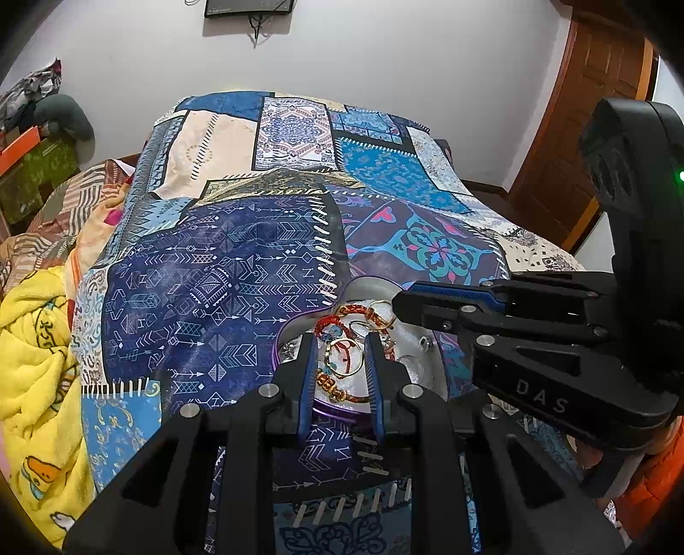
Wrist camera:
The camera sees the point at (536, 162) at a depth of 149 centimetres.
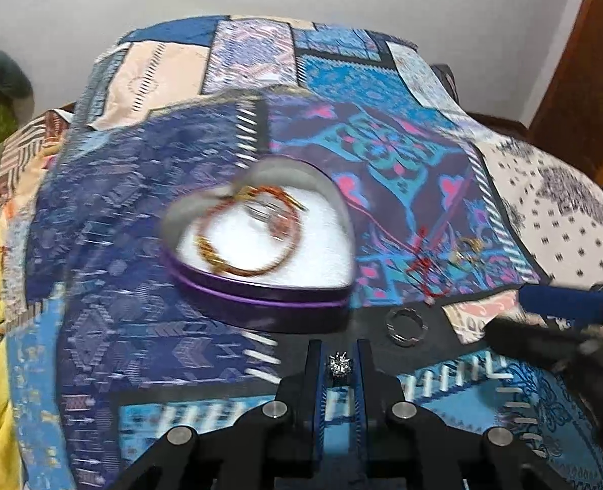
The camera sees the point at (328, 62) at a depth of 55 centimetres.
